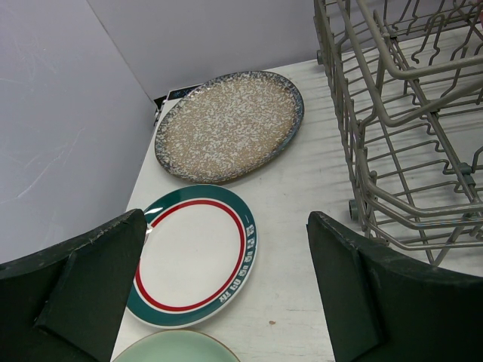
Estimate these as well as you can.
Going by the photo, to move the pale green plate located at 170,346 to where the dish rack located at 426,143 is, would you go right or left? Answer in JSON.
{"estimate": "right"}
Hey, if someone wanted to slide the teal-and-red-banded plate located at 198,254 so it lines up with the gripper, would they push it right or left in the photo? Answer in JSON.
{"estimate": "right"}
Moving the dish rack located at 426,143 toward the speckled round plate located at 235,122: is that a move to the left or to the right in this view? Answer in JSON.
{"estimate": "left"}
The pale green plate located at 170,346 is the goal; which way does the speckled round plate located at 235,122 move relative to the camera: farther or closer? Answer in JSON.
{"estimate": "closer"}
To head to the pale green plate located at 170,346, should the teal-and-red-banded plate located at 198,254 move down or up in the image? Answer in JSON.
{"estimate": "down"}
